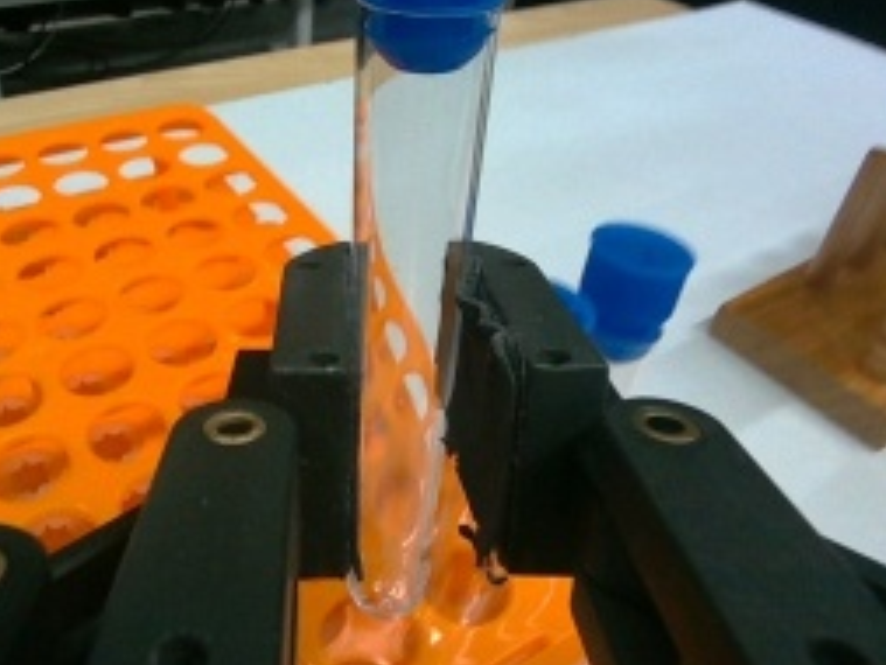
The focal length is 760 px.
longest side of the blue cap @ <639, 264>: 2.2cm
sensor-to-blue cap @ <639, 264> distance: 11.8cm
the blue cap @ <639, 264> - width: 1.4cm
